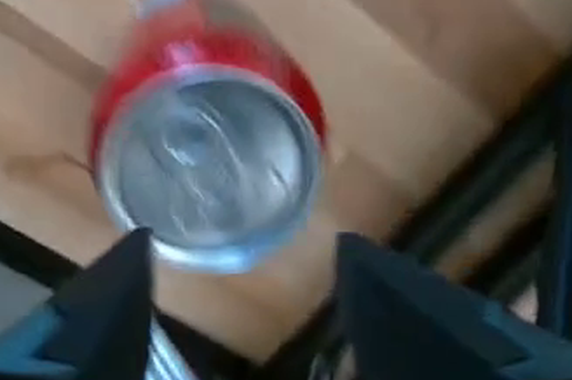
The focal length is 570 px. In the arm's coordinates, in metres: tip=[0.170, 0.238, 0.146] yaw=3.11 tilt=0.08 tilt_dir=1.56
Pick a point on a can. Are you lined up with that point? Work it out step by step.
Can: at (208, 126)
Going straight down, the gripper lands at: (247, 173)
Gap right in the image ~ -0.010 m
Gap up in the image ~ 0.013 m
Image right, in the arm's axes = (cos(yaw), sin(yaw)) = (cos(3.11), sin(3.11)) = (-1.000, 0.032)
Image up, in the arm's axes = (-sin(yaw), cos(yaw)) = (-0.032, -1.000)
Move = gap right * image right + gap up * image up = -0.010 * (-1.000, 0.032) + 0.013 * (-0.032, -1.000) = (0.010, -0.013) m
New position = tip + move = (0.170, 0.238) + (0.010, -0.013) = (0.180, 0.225) m
Length of the move = sqrt(0.010**2 + (-0.013)**2) = 0.016 m
Lined up (within 0.02 m)? 0.016 < 0.02, so yes
